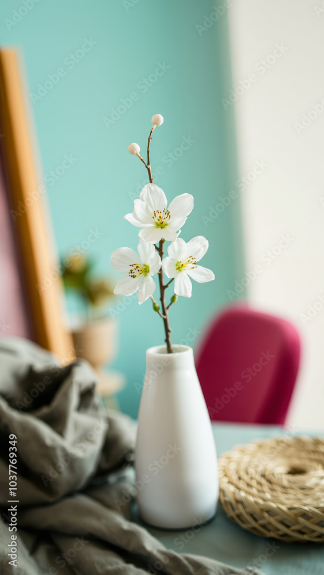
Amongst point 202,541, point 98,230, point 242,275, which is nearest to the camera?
point 202,541

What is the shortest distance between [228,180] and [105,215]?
0.70 metres

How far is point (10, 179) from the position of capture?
1512mm

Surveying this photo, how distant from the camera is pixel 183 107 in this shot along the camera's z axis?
95.8 inches

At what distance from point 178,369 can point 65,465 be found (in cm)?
20

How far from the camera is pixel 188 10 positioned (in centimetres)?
235

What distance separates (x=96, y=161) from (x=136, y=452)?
173 centimetres

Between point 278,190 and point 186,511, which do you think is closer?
point 186,511

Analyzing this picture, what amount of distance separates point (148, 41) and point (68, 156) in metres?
0.68

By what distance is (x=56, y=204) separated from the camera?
2.12 m

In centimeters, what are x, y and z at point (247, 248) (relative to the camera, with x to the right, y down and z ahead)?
(44, -20, 262)

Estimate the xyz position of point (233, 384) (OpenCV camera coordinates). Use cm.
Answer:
(20, 27, 140)

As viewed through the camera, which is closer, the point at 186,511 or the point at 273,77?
the point at 186,511

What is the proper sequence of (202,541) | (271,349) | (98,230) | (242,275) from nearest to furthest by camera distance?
(202,541)
(271,349)
(98,230)
(242,275)

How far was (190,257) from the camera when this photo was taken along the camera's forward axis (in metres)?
0.61

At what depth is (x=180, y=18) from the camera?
7.77ft

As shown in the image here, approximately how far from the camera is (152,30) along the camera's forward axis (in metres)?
2.31

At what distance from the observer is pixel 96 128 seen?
7.23ft

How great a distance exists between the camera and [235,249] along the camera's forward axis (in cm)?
263

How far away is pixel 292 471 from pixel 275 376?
50cm

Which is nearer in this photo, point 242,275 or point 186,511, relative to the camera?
point 186,511

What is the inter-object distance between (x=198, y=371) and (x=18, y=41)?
55.5 inches

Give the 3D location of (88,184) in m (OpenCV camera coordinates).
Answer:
(-0.32, -0.45, 2.21)
